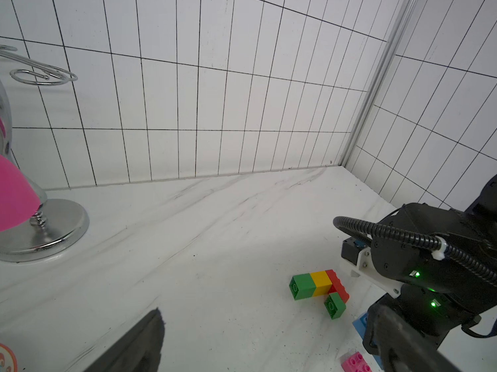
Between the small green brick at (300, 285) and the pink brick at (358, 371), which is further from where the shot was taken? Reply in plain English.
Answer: Ranking the pink brick at (358, 371) and the small green brick at (300, 285) by depth, the farther comes out as the small green brick.
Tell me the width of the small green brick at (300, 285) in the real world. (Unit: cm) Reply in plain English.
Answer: The breadth of the small green brick at (300, 285) is about 4.8 centimetres.
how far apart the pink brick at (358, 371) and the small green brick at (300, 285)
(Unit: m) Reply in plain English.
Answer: The vector from the pink brick at (358, 371) to the small green brick at (300, 285) has a length of 0.370 metres.
